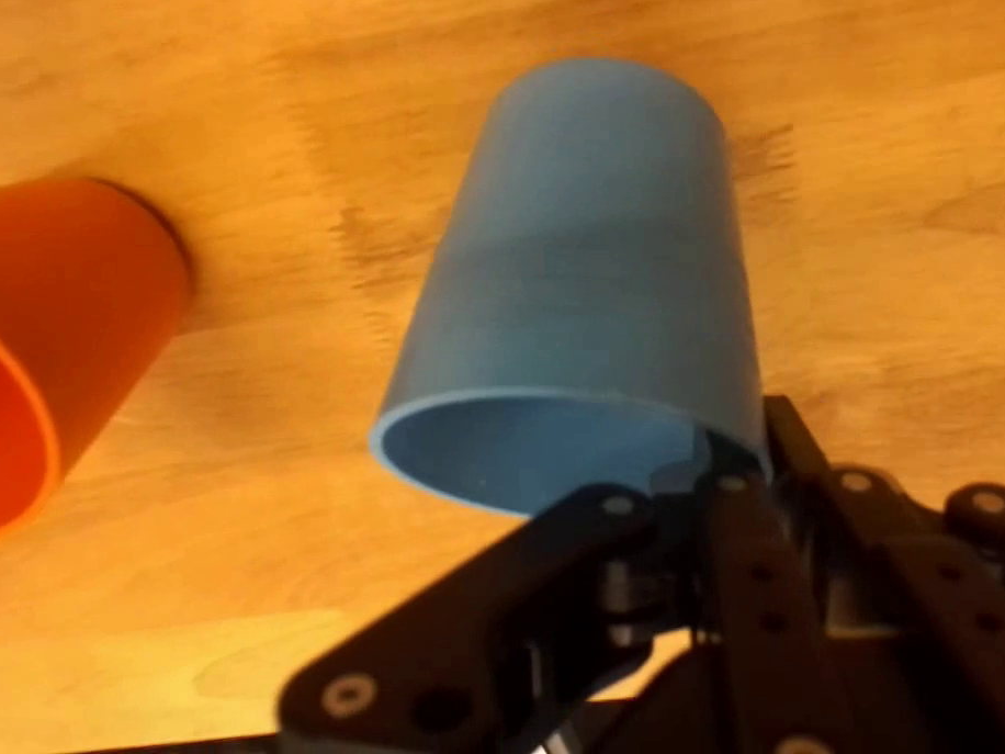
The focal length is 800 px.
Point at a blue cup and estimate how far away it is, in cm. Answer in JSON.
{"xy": [586, 259], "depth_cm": 13.6}
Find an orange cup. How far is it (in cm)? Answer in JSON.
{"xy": [88, 282], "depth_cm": 20.2}
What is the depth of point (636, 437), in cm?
18.6
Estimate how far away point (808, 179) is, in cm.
22.3
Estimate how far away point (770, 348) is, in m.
0.25
